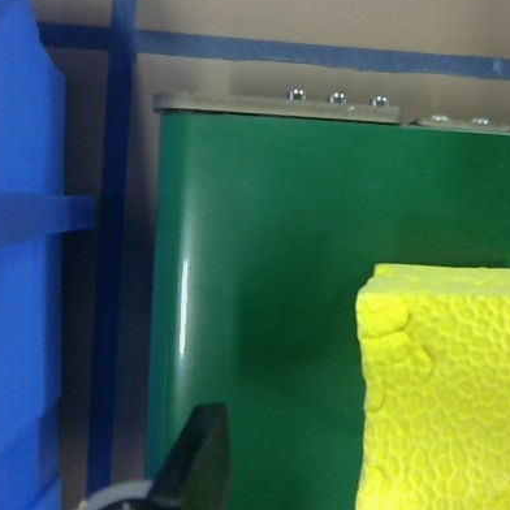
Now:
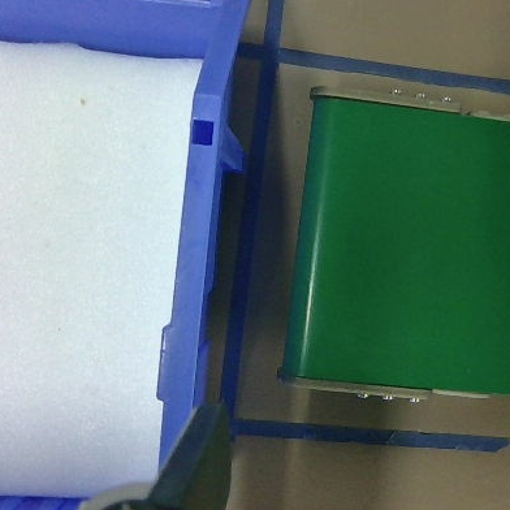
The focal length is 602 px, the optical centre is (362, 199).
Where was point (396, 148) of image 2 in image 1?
[296, 186]
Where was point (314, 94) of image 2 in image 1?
[158, 107]
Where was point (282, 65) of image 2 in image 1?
[142, 56]
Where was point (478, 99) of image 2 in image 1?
[439, 89]
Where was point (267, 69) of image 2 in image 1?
[119, 63]
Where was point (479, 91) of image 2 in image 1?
[440, 77]
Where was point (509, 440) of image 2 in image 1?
out of view
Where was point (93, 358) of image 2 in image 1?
out of view
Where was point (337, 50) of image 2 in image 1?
[224, 28]
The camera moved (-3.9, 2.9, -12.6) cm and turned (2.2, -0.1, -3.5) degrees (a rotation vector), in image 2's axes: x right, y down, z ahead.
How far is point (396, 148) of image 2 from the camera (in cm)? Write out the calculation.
In image 1: (296, 186)
Lens distortion: small
Corrected for the turn = (296, 186) rotated by (-2.2, 0.1, 3.5) degrees = (297, 205)
Shift in x = 297 - 396 = -99 px
Pixels from centre = 297 - 362 = -65 px
Depth = (focal length · move right - pixels from centre · move ahead) / shift = (602 · (-3.9) - (-65) · (-12.6)) / (-99) = (-2347.8 - 819) / (-99) = -3166.8 / (-99) = 32.0 cm
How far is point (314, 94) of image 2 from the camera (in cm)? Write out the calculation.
In image 1: (158, 107)
Lens distortion: small
Corrected for the turn = (158, 107) rotated by (-2.2, 0.1, 3.5) degrees = (166, 118)
Shift in x = 166 - 314 = -148 px
Pixels from centre = 166 - 362 = -196 px
Depth = (focal length · move right - pixels from centre · move ahead) / shift = (602 · (-3.9) - (-196) · (-12.6)) / (-148) = (-2347.8 - 2469.6) / (-148) = -4817.4 / (-148) = 32.5 cm
